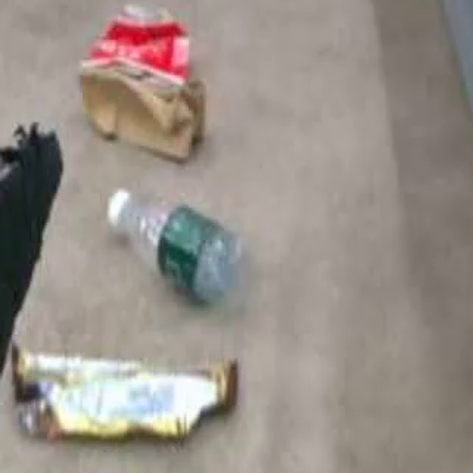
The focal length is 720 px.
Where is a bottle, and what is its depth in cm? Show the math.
Pixel: (180, 243)
Opposite edges: (113, 193), (236, 285)
Size in pixels = √((236 − 113)² + (285 − 193)²) = 154 px
True size ≈ 16.1 cm
Distance = focal length × true size / size in pixels = 720 × 16.1 / 154 = 75.3 cm
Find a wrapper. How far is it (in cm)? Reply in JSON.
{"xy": [127, 395], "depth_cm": 63.9}
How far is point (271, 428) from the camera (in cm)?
63.6
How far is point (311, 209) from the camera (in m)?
0.863
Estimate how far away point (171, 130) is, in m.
0.921
